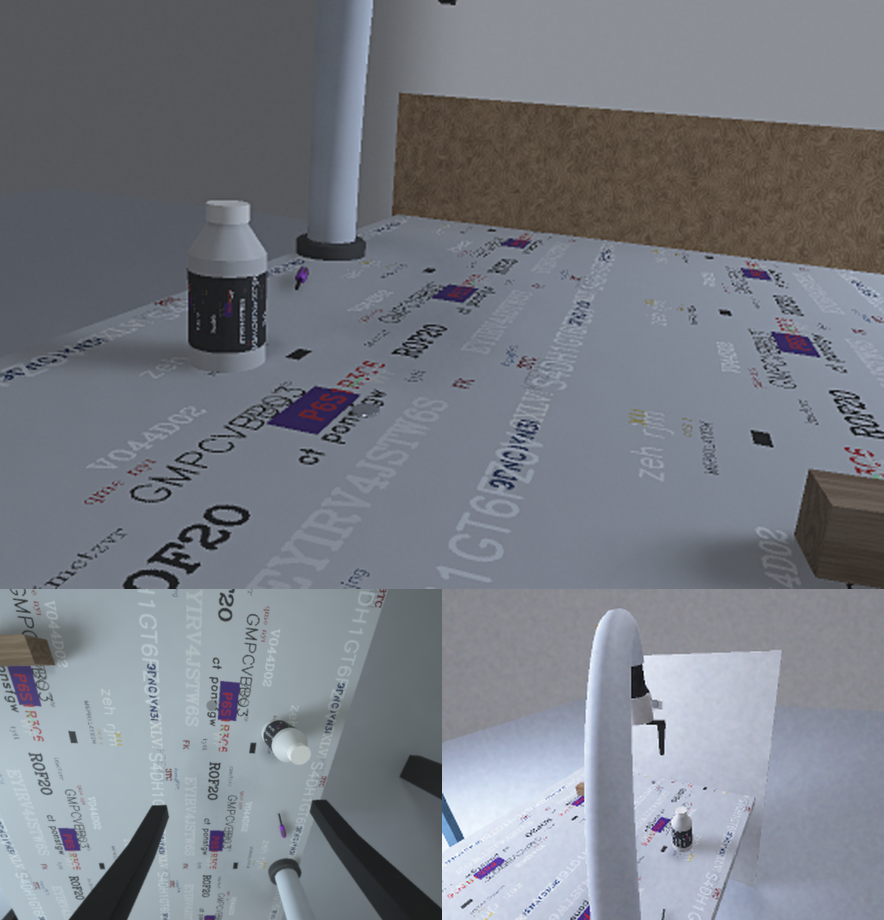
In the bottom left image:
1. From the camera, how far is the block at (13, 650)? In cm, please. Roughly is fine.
28 cm from the camera.
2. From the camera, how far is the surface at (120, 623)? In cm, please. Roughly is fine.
30 cm from the camera.
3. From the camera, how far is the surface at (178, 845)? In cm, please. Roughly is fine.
48 cm from the camera.
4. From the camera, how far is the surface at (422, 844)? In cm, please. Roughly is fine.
156 cm from the camera.
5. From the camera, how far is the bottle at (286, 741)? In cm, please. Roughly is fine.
28 cm from the camera.
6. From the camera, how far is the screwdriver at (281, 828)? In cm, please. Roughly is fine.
46 cm from the camera.
